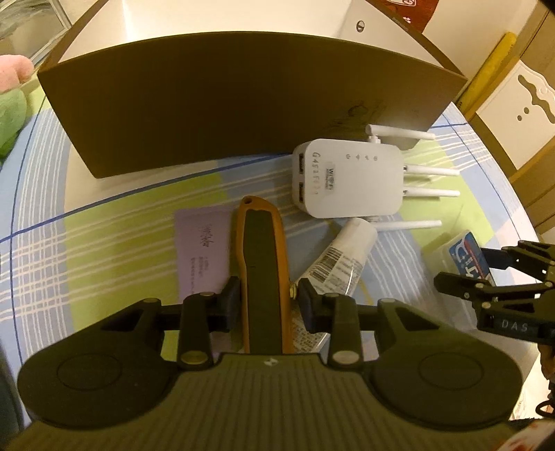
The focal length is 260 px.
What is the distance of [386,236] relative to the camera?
212 mm

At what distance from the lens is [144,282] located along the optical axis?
0.539ft

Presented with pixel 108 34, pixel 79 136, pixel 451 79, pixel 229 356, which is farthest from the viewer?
pixel 108 34

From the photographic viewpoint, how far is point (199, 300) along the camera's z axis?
9.6 centimetres

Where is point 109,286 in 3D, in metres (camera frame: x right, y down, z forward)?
(-0.117, 0.048, 0.157)

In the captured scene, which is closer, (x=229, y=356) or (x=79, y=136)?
(x=229, y=356)

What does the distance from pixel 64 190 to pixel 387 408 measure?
26.3 cm

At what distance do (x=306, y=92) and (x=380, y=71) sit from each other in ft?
0.191

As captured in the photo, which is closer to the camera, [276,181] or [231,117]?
[231,117]

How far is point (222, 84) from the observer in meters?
0.142

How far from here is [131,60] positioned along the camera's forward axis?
106mm

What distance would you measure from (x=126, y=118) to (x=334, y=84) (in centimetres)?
14.6

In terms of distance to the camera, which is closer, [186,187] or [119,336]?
[119,336]

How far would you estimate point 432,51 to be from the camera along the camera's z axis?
0.626 ft

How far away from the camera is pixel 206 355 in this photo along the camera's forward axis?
6.2 cm

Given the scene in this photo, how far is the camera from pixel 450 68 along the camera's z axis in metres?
0.178

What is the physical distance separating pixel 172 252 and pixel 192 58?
0.131 meters

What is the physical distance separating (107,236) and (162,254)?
0.050 metres

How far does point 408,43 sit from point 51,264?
424mm

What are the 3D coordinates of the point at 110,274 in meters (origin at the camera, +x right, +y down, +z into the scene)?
(-0.118, 0.040, 0.162)

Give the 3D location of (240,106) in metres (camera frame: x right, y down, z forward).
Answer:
(-0.021, -0.078, 0.165)

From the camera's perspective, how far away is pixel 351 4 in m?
0.280

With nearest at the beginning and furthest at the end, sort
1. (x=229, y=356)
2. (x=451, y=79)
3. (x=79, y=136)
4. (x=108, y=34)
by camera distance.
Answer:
(x=229, y=356) < (x=79, y=136) < (x=451, y=79) < (x=108, y=34)
